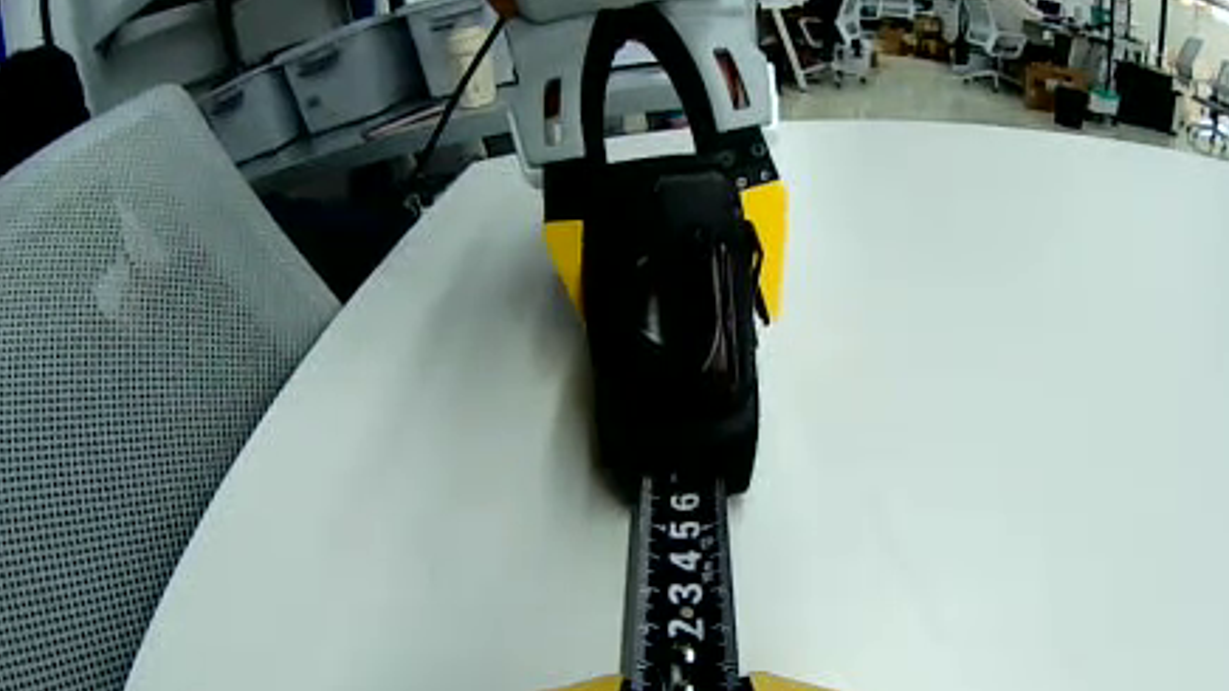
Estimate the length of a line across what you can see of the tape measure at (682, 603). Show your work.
True size: about 2.4 cm
Edges: (627, 608), (731, 600)
Size in the image = sqrt((731 - 627)^2 + (608 - 600)^2) = 104 px
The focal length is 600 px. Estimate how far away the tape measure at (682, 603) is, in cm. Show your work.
Distance from the camera = focal length * true size / size in the image = 600 * 2.4 / 104 = 13.8 cm
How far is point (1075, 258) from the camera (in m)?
0.28
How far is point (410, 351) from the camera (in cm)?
25.8
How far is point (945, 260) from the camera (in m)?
0.28
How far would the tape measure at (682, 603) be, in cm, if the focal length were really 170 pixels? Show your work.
Distance from the camera = focal length * true size / size in the image = 170 * 2.4 / 104 = 3.9 cm
